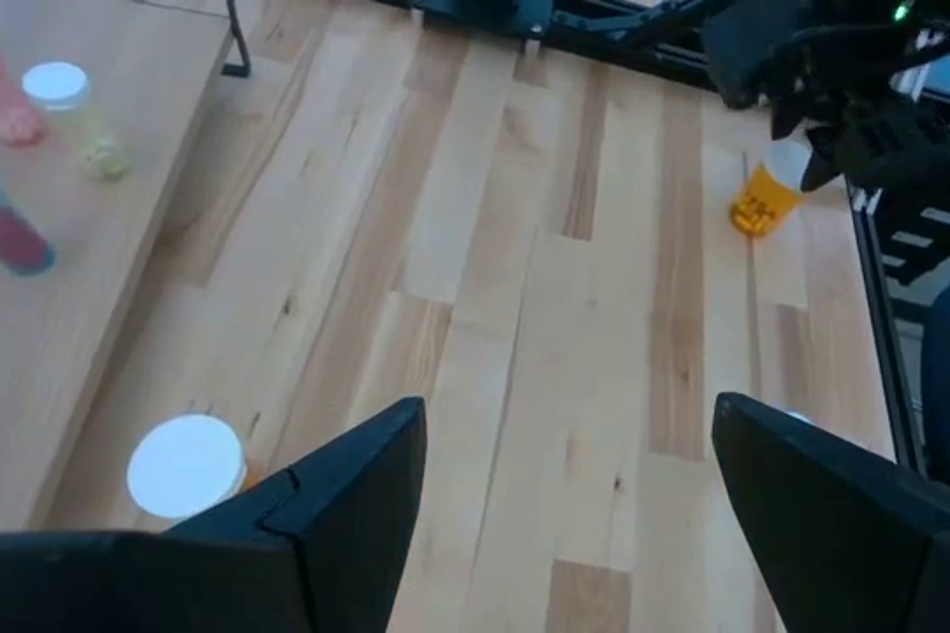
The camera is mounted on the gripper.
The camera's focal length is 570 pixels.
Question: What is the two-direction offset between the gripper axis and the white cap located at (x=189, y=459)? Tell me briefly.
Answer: Move 0.154 metres left and 0.086 metres down.

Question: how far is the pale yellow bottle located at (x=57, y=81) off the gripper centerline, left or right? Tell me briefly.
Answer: About 0.238 metres left, I think.

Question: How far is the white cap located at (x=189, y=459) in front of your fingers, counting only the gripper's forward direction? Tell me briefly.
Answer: Around 0.115 metres to go.

